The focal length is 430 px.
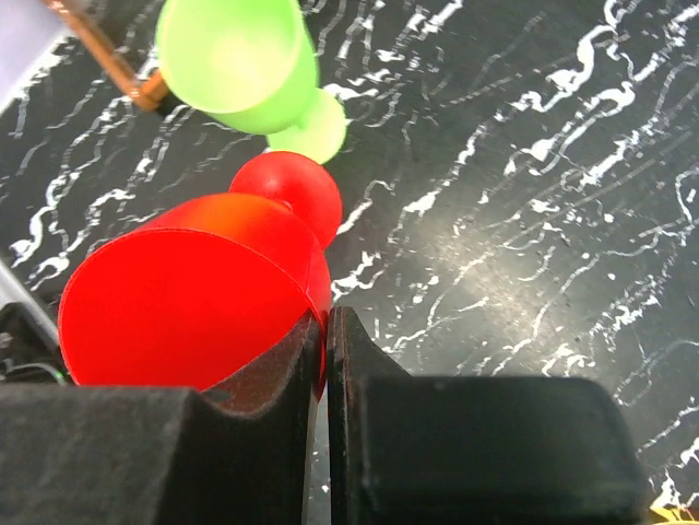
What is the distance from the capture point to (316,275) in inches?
5.66

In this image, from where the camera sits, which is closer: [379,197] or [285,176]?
[285,176]

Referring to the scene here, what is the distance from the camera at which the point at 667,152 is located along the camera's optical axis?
0.35 metres

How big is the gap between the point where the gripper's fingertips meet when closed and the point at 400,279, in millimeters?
241

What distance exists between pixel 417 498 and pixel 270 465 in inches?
1.50

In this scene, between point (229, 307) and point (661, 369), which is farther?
point (661, 369)

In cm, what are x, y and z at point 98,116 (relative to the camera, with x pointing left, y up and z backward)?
(25.5, 15.2, -43.0)

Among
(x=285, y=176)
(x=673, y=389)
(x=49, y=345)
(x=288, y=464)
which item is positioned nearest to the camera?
(x=288, y=464)

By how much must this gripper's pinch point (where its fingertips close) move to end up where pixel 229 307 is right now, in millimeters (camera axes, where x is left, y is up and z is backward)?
(40, 0, -23)

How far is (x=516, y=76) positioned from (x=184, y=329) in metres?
0.34

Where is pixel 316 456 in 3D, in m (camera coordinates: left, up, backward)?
(0.032, -0.176, -0.398)

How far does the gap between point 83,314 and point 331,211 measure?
16.6 centimetres

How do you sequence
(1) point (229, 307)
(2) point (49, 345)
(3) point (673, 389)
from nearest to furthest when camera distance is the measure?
(1) point (229, 307), (3) point (673, 389), (2) point (49, 345)

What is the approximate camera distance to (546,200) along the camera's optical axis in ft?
1.19

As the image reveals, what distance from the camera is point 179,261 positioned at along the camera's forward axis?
0.16 m

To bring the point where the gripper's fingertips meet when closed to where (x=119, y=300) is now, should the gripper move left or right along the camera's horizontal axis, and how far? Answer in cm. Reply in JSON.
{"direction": "left", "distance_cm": 7.0}

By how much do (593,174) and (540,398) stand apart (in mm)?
385

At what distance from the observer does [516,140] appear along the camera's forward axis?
1.203ft

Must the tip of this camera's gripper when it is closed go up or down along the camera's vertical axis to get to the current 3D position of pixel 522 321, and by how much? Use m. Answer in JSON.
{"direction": "down", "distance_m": 0.030}

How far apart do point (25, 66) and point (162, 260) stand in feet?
1.50

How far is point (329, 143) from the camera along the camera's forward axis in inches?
15.33

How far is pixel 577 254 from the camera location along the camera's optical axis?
0.36 meters

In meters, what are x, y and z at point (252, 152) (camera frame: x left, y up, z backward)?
(0.092, 0.107, -0.404)

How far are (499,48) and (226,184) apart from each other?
0.896 ft

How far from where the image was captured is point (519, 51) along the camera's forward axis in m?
0.36

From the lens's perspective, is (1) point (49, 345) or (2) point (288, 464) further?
(1) point (49, 345)

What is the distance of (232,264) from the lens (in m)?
0.17
